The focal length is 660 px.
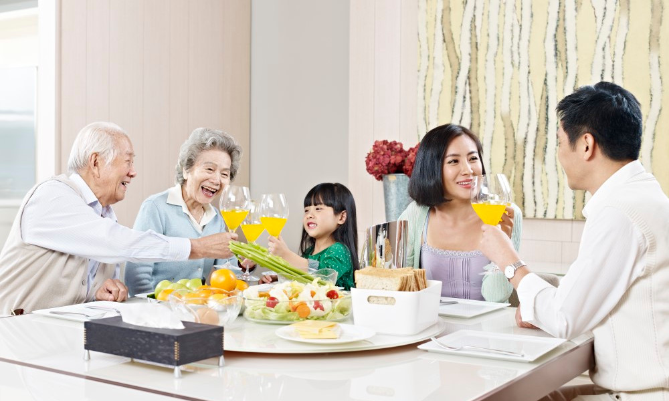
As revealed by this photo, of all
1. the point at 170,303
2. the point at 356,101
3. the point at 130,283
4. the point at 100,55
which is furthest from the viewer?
the point at 356,101

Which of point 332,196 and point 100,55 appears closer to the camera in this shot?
point 332,196

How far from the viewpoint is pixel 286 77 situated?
4691mm

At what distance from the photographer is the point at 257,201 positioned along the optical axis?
2039mm

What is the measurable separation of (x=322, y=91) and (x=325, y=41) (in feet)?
1.14

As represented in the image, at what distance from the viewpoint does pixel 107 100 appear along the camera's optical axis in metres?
3.74

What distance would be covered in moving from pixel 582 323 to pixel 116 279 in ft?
4.88

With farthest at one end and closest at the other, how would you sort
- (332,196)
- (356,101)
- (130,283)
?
1. (356,101)
2. (332,196)
3. (130,283)

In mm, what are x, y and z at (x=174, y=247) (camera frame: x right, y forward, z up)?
(-520, 2127, -153)

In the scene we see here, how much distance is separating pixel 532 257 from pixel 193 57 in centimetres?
251

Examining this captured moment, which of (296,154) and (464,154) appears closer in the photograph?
(464,154)

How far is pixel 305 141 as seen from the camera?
181 inches

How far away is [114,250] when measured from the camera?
2.05 meters

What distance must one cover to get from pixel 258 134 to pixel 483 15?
1.84 meters

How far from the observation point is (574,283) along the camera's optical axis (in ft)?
4.66

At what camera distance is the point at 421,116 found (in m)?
4.03

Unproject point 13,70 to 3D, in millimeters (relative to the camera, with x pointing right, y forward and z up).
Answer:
(-1722, 3520, 698)

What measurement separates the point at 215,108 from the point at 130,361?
3494mm

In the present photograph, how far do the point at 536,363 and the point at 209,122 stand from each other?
3596 mm

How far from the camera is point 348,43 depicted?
4438mm

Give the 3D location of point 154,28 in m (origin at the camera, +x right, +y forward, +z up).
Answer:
(-1.11, 4.05, 1.06)

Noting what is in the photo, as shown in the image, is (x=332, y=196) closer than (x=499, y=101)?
Yes

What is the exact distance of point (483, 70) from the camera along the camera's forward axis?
3838 mm
